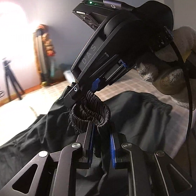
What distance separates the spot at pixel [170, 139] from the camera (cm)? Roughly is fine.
22 cm
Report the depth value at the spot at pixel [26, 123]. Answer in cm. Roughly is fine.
30 cm
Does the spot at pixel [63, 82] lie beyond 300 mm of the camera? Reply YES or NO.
YES
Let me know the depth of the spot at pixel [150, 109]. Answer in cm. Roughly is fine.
29 cm
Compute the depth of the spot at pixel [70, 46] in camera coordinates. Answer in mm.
563 mm
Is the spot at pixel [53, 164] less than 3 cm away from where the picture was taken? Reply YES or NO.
NO
